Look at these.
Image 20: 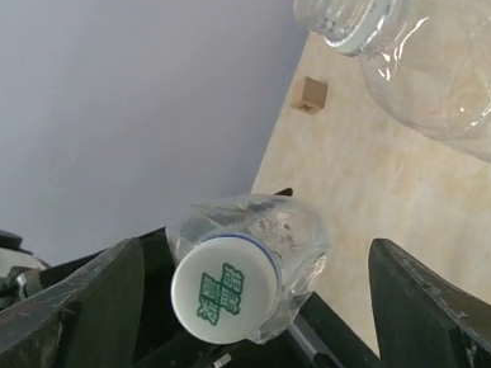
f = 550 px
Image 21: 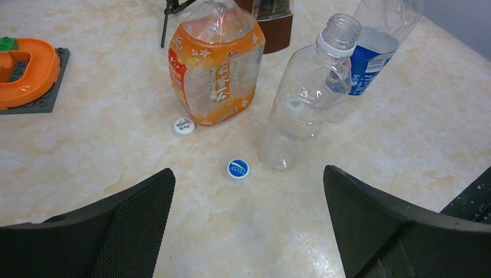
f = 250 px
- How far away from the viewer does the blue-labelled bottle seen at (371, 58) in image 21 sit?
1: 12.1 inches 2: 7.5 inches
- 1
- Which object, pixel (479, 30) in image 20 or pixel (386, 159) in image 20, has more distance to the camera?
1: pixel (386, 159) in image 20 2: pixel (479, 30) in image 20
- 1
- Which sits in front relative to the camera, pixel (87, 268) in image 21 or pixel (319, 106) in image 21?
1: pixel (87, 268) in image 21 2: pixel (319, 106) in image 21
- 1
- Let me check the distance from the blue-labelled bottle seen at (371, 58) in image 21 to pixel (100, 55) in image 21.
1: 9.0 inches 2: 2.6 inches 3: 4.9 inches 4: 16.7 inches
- 4
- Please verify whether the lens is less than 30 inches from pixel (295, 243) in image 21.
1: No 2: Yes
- 2
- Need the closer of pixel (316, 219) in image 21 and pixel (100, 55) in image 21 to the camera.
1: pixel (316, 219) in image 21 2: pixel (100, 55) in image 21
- 1
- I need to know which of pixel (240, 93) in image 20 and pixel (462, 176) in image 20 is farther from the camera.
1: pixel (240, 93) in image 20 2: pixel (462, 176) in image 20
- 1
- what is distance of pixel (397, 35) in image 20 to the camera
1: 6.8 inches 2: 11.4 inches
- 1
